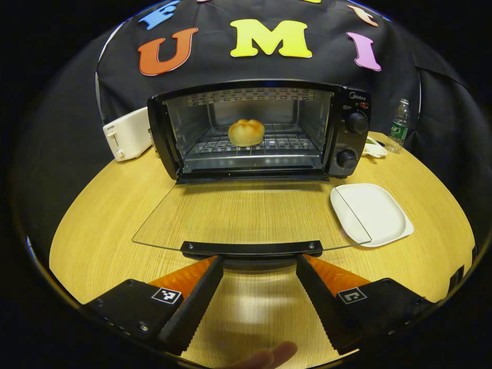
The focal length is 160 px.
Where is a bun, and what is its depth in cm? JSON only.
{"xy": [247, 129], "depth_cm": 26.4}
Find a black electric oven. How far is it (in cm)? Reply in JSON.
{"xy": [313, 114], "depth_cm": 26.3}
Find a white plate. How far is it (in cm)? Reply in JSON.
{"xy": [374, 211], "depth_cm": 21.3}
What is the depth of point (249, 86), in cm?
16.3
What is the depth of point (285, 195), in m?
0.264
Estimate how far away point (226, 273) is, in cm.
16.2
